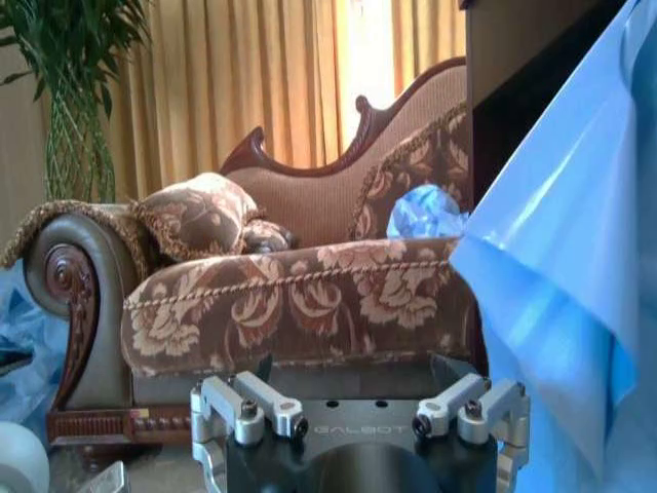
pixel 390,141/pixel 443,303 farther from lens: Pixel 390,141
pixel 269,141/pixel 556,442 farther from lens: Pixel 269,141
pixel 16,279/pixel 246,285 farther from lens: Pixel 16,279
lens-to-pixel 403,87 distance: 7.5 ft
true distance pixel 556,442 to pixel 390,141: 5.4 ft
range pixel 443,303 to pixel 16,279: 5.1 ft
d(pixel 403,87, pixel 269,141): 3.3 ft
